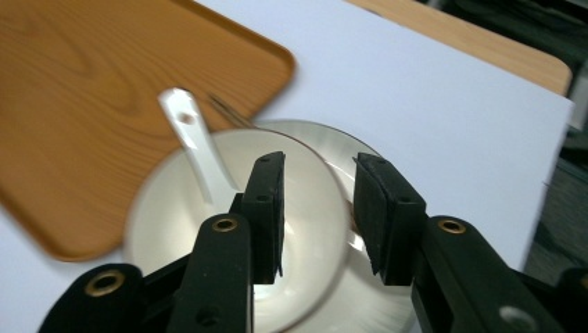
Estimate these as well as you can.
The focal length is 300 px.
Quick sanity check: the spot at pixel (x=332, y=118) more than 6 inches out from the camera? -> Yes.
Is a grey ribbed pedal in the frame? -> No.
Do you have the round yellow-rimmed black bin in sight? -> No.
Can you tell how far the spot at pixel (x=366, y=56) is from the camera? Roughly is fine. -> 13 inches.
